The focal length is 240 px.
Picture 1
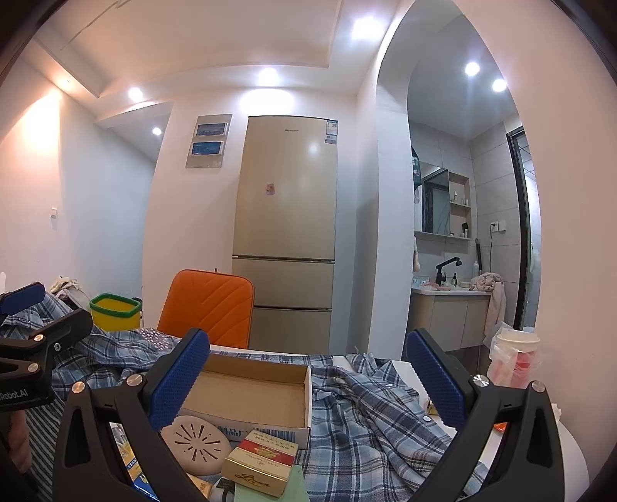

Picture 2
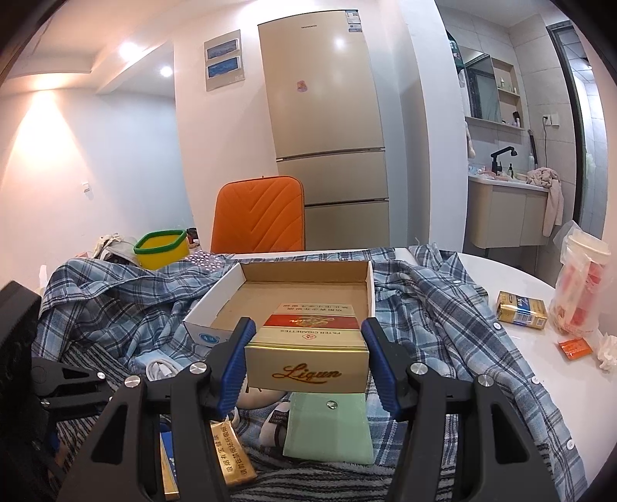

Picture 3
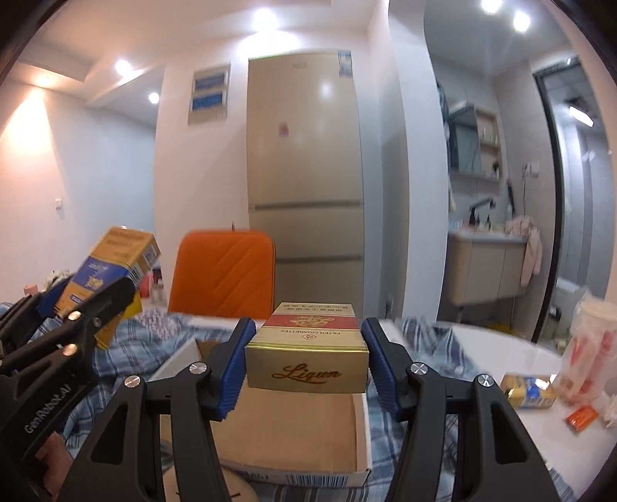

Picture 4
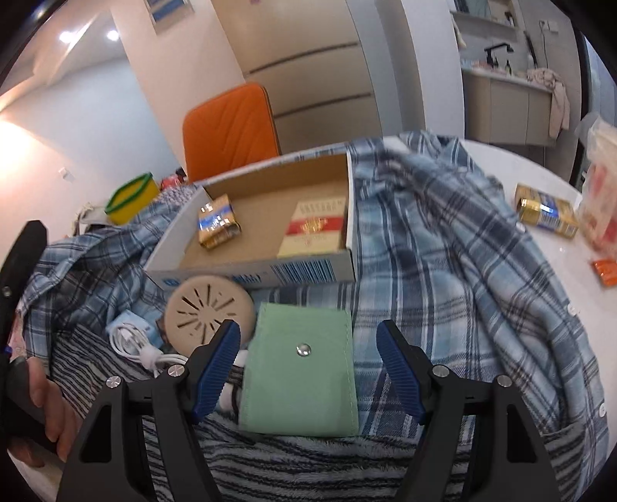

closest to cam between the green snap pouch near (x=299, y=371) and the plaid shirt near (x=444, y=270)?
the green snap pouch
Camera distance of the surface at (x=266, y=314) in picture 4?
around 0.17 metres
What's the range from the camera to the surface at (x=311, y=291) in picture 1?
around 1.20 metres
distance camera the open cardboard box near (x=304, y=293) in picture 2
around 0.39 metres
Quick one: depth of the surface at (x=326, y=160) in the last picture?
around 0.30 metres
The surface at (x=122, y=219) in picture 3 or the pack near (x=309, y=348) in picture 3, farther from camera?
the surface at (x=122, y=219) in picture 3
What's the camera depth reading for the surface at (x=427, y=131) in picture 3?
around 1.00 metres
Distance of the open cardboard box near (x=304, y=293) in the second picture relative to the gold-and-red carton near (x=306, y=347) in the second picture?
around 0.30 metres
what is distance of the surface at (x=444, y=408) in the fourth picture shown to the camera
around 0.05 metres
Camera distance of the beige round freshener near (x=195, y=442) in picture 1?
around 0.18 metres
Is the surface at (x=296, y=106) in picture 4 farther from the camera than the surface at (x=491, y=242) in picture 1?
no
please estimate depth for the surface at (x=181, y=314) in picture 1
around 0.67 metres
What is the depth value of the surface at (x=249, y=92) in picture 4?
around 0.42 metres
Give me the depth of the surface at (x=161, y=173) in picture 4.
around 2.65 metres
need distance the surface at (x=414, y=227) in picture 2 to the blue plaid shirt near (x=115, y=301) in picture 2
around 1.61 metres
